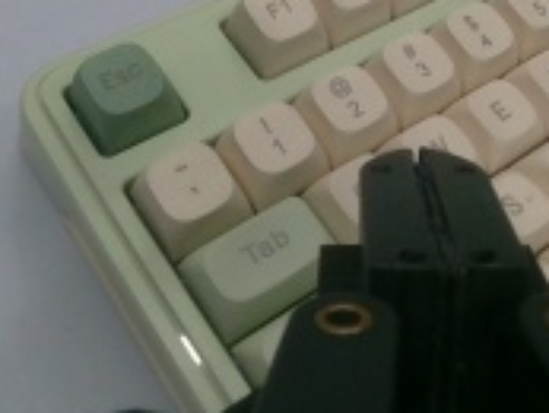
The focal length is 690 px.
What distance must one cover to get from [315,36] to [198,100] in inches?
1.18

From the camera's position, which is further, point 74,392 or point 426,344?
point 74,392

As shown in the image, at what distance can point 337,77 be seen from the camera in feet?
0.47

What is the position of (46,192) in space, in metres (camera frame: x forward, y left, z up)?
(0.171, 0.054, 0.004)

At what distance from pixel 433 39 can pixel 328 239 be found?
5.5 centimetres

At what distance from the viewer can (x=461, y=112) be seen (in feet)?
0.48

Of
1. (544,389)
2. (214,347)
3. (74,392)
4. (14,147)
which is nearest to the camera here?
(544,389)

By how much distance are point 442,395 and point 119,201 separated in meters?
0.08

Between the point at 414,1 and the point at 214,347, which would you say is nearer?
the point at 214,347

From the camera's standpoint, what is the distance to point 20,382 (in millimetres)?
148

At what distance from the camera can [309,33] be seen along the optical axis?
5.94 inches

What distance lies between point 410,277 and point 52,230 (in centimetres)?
11.4

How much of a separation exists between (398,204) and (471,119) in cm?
6.9

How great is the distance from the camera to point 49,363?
5.90 inches

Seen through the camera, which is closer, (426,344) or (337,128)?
(426,344)

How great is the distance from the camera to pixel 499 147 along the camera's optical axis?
0.14m

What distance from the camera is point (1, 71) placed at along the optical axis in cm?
19.0

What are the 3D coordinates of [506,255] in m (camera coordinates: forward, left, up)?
(0.073, -0.025, -0.005)

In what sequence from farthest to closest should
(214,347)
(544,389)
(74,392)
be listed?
(74,392)
(214,347)
(544,389)

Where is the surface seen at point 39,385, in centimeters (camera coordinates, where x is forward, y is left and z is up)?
(14.8, 4.7, -3.6)

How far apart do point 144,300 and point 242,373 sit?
0.02m

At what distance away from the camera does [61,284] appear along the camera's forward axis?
15.9cm

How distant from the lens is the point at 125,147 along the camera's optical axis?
14.2 centimetres
